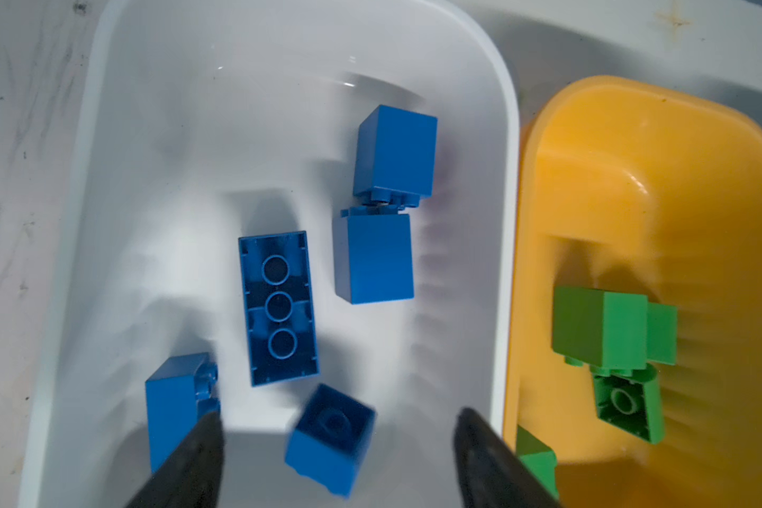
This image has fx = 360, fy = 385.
With x growing to the right, is centre_x minus the white tub near [172, 64]'s x less than zero?
A) yes B) no
B)

In standard image coordinates, where y grows downward, which of the blue bricks near [280, 307] or the small blue brick near [330, 439] has the smaller y value?
A) the small blue brick B) the blue bricks
B)

